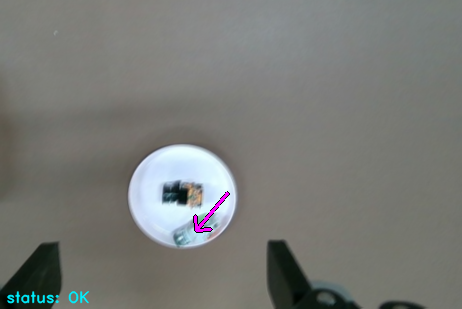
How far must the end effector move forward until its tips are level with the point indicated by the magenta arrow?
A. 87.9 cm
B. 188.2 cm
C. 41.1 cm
C
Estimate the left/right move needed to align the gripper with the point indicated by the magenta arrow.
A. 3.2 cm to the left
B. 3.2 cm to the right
B
